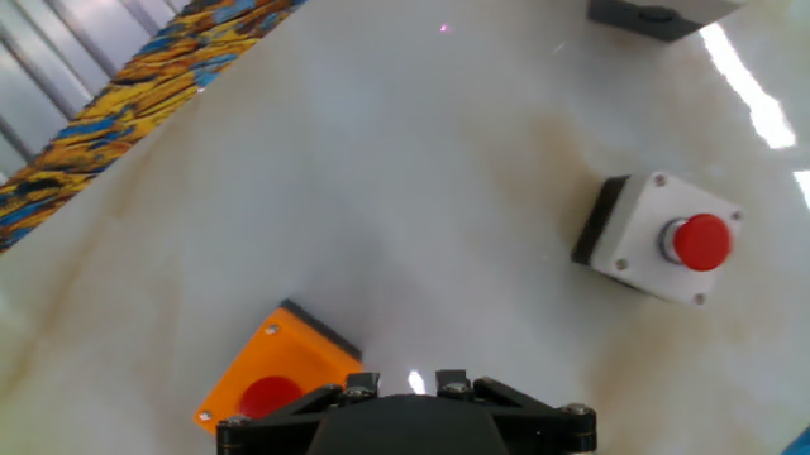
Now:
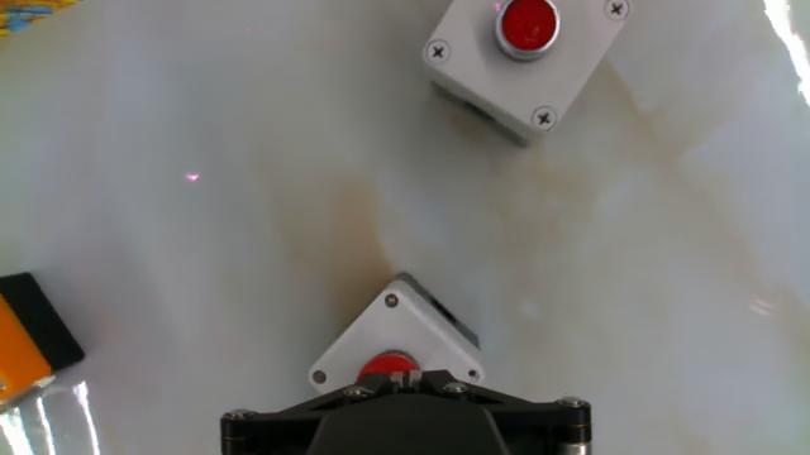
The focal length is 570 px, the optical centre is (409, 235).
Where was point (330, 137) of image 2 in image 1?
[514, 86]
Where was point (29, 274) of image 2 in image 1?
[289, 300]
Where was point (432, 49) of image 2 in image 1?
out of view
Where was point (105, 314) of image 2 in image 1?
[370, 308]
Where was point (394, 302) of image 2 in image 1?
[662, 182]
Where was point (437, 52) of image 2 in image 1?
out of view
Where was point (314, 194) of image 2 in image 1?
[515, 138]
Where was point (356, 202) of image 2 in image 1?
[552, 133]
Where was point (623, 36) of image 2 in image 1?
out of view
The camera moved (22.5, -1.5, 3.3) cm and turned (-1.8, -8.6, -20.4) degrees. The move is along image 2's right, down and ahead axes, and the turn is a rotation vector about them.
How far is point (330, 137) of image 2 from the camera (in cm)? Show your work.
Match in image 1: (514, 86)
Lens distortion: small
Without the rotation = (514, 86) rotated by (1.8, 8.6, 20.4) degrees = (657, 124)
Shift in x = 657 − 330 = 327 px
Pixels from centre = 657 − 409 = 248 px
Depth = (focal length × move right − pixels from centre × move ahead) ÷ shift = (570 × 22.5 − 248 × 3.3) ÷ 327 = (12825 − 818.4) ÷ 327 = 12006.6 ÷ 327 = 36.7 cm
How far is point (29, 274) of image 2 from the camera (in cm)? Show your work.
Match in image 1: (289, 300)
Lens distortion: small
Without the rotation = (289, 300) rotated by (1.8, 8.6, 20.4) degrees = (363, 251)
Shift in x = 363 − 29 = 334 px
Pixels from centre = 363 − 409 = -46 px
Depth = (focal length × move right − pixels from centre × move ahead) ÷ shift = (570 × 22.5 − (-46) × 3.3) ÷ 334 = (12825 − (-151.8)) ÷ 334 = 12976.8 ÷ 334 = 38.9 cm
